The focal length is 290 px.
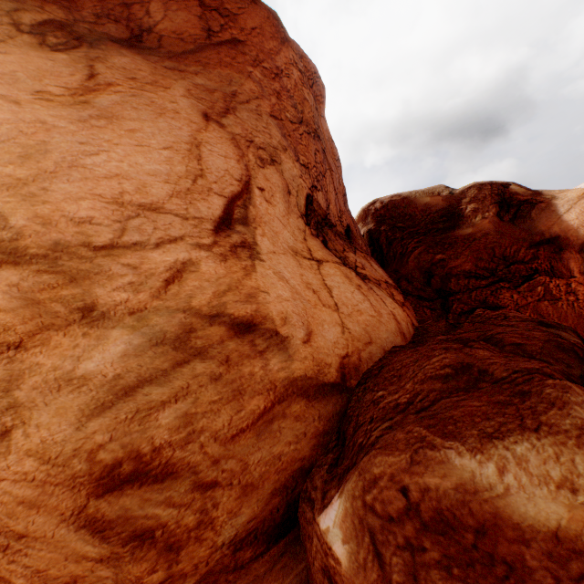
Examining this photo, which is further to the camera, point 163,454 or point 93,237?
point 93,237

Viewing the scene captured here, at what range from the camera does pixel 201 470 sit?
4.83m

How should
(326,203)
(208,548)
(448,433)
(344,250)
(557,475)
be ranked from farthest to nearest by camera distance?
(326,203) > (344,250) > (208,548) > (448,433) > (557,475)

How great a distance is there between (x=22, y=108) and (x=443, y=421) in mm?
8995

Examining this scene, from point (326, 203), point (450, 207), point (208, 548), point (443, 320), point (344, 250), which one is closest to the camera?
point (208, 548)

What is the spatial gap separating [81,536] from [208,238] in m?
5.34

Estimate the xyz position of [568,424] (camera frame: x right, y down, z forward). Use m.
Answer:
(2.91, 1.40, 3.08)

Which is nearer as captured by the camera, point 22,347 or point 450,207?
point 22,347

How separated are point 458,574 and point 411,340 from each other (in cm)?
540

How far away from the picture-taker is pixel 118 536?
15.1ft

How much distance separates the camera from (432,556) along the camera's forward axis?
11.1 feet

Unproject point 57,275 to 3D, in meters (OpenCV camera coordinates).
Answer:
(-3.73, -0.27, 4.65)

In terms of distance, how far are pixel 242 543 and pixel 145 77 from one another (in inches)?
411

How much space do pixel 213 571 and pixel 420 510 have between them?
3.97 metres

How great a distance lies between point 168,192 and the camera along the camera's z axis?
6.05 meters

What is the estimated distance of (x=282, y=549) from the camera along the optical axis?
5.43 meters

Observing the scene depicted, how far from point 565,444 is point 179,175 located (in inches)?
292

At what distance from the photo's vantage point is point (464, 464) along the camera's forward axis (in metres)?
3.33

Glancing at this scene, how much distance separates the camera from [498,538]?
121 inches

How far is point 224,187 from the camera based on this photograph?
22.4 feet

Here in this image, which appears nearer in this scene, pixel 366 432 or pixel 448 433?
pixel 448 433

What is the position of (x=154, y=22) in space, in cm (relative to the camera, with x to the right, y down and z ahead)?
(-417, -820, 888)

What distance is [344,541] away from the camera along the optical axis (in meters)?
4.09
